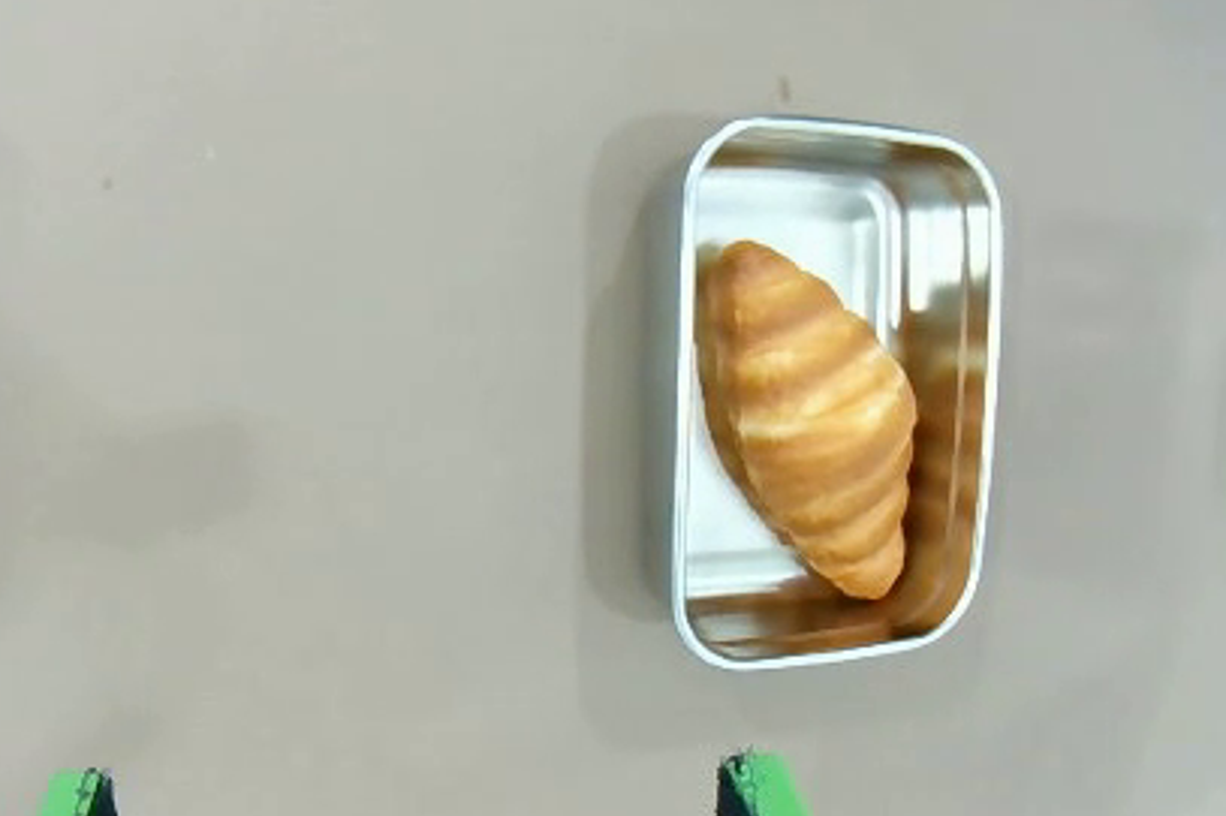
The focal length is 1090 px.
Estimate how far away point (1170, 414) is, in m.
0.46
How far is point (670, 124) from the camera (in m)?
0.38
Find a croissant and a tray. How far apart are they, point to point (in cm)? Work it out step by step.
Croissant: pixel (805, 401), depth ≈ 36.5 cm
Tray: pixel (887, 209), depth ≈ 40.3 cm
Offset across the image ≈ 9.6 cm
Depth offset = 40.3 − 36.5 = 3.8 cm
Total distance = √(offset across the image² + depth offset²) = √(9.6² + 3.8²) = 10.3 cm
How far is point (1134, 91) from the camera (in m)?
0.42
